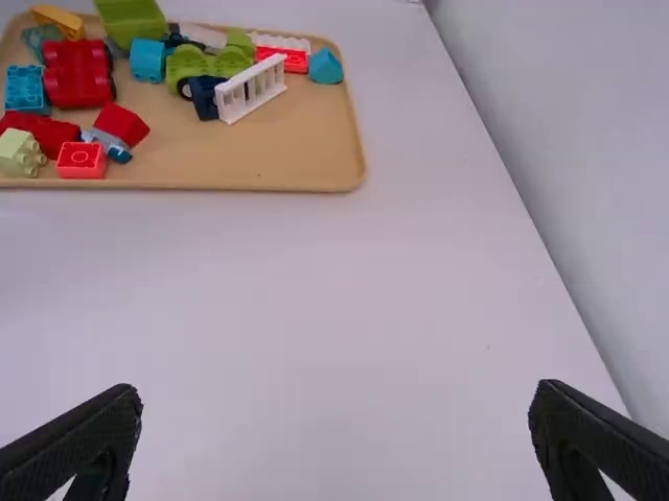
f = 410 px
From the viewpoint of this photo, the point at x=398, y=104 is 0.519 m away.
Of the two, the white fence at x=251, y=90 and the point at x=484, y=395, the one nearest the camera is the point at x=484, y=395.
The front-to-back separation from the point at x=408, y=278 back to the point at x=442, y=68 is 0.203 m.
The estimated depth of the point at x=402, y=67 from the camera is 0.567 m.
